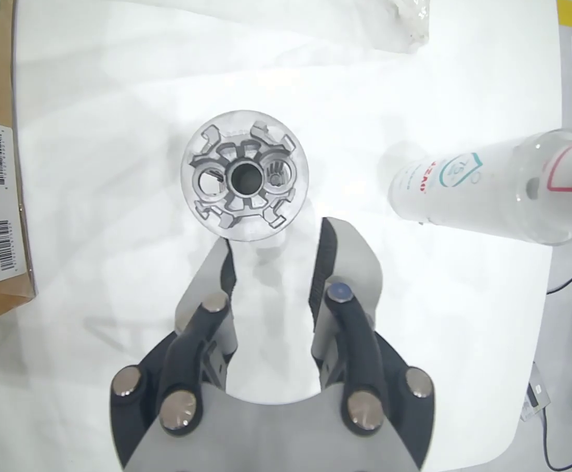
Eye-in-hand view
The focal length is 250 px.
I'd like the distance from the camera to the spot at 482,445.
20.8cm

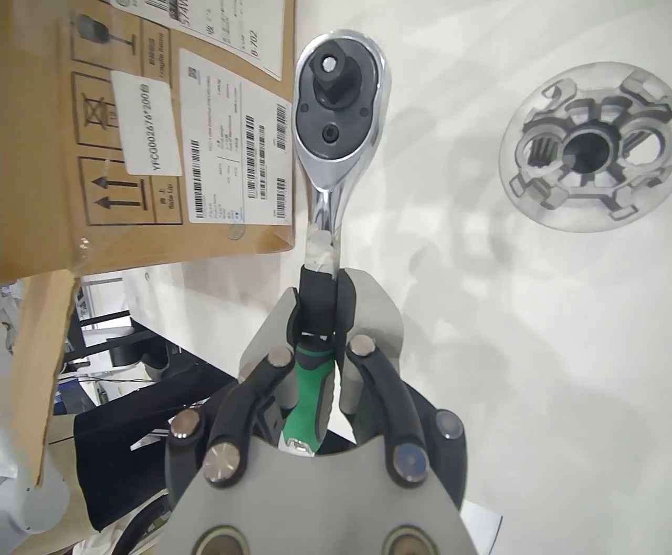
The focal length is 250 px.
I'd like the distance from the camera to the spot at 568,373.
13.6cm

